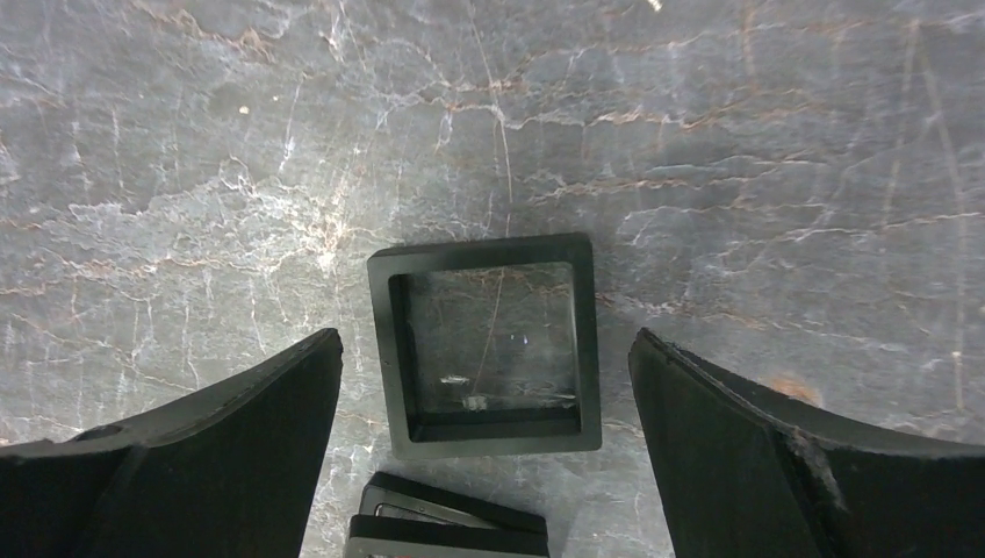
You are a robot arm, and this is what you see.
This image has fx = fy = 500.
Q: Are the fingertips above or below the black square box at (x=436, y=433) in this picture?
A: above
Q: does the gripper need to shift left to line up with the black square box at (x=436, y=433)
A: yes
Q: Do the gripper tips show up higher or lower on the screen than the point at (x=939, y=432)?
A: higher
